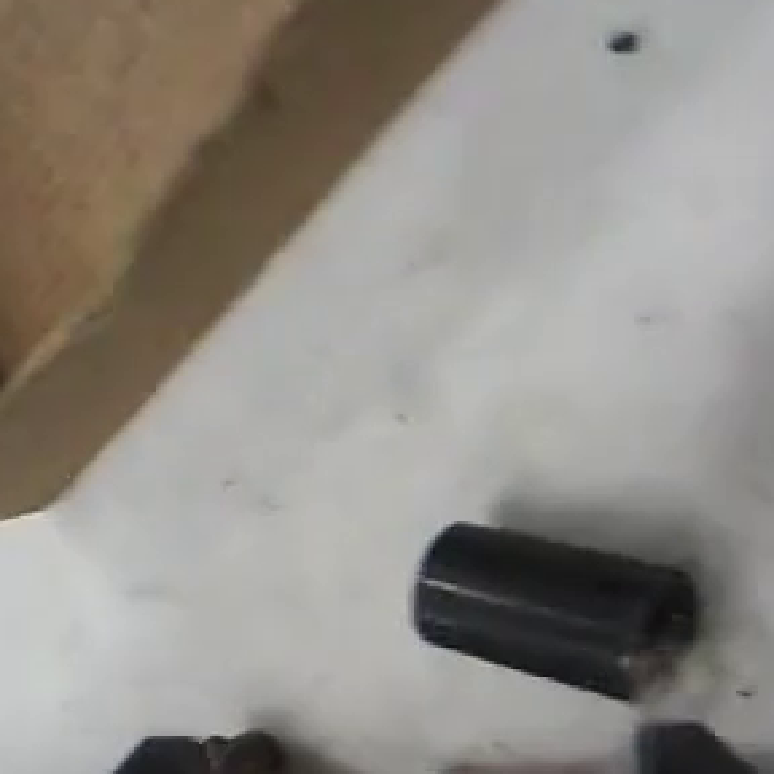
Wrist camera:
The real width of the sleeve is roughly 2 cm.
Tip to tip, the sleeve measures about 4 cm.
Between the box and the sleeve, the object deeper in the scene is the box.
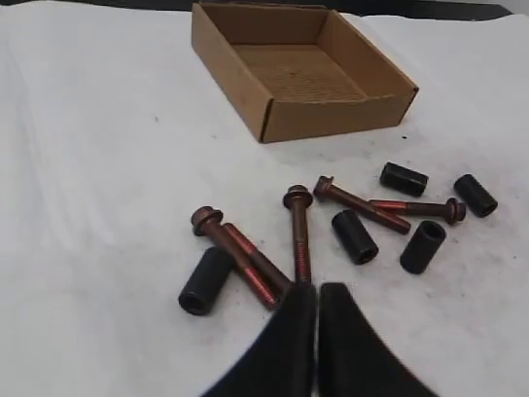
The real width of the sleeves is roughly 2 cm.
Tip to tip, the sleeves measures about 4 cm.
Between the cardboard box and the sleeves, the object deeper in the scene is the cardboard box.
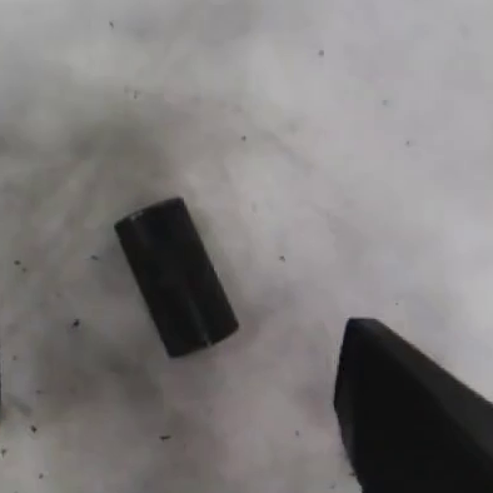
The real width of the black sleeve is roughly 2 cm.
Tip to tip, the black sleeve measures about 4 cm.
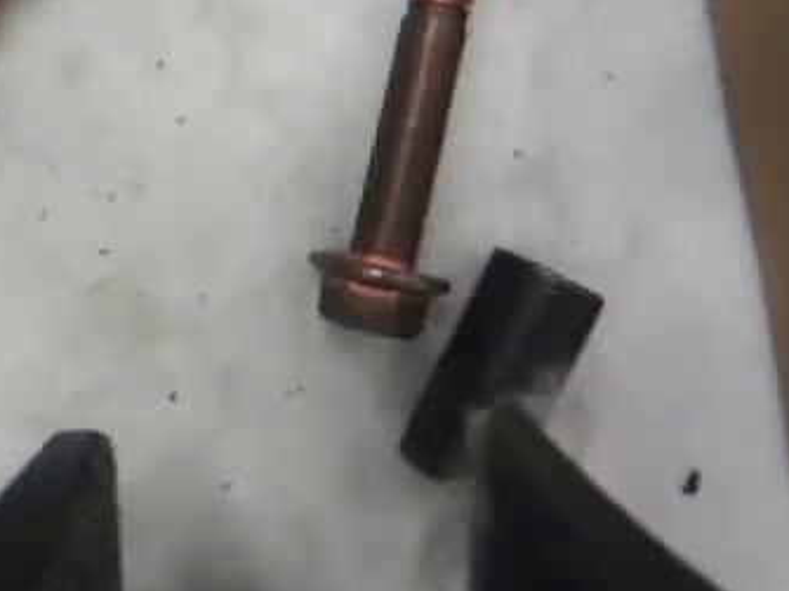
The real width of the tilted sleeve is roughly 2 cm.
Tip to tip, the tilted sleeve measures about 4 cm.
